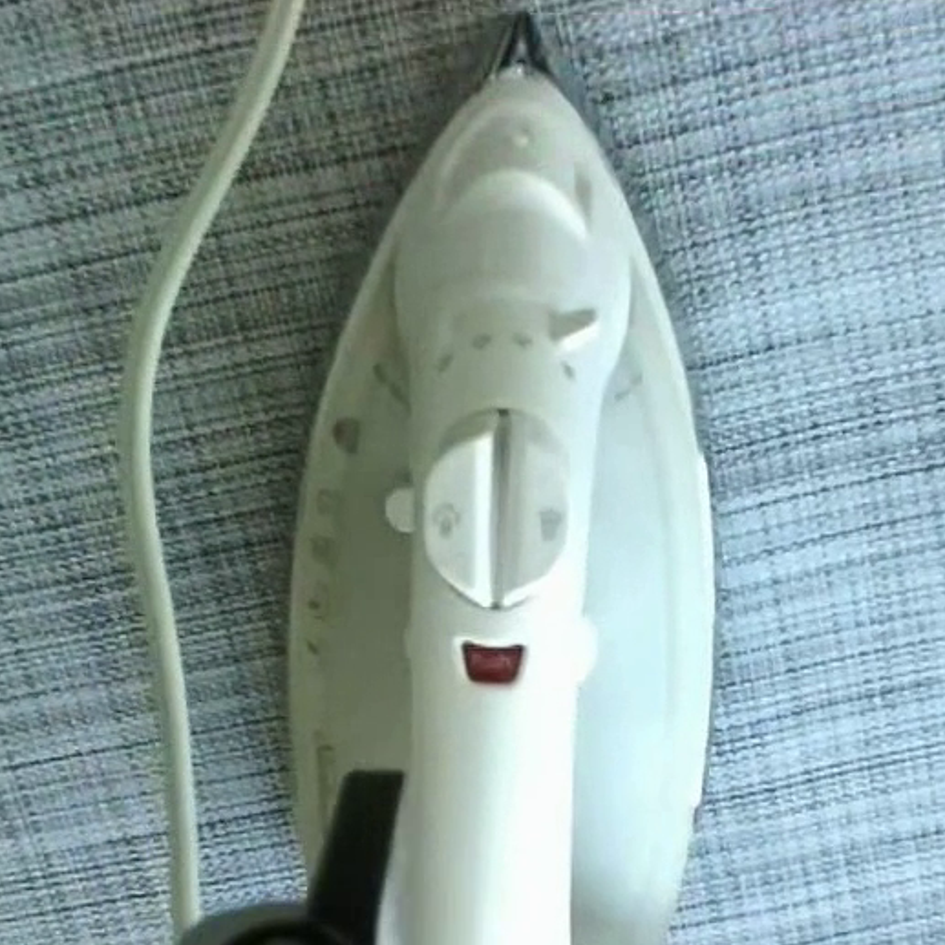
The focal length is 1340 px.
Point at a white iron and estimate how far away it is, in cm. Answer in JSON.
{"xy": [507, 530], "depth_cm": 28.0}
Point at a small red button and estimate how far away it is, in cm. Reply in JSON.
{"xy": [490, 664], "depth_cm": 28.1}
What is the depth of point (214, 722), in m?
0.39
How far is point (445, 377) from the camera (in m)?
0.29
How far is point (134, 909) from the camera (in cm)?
40.7
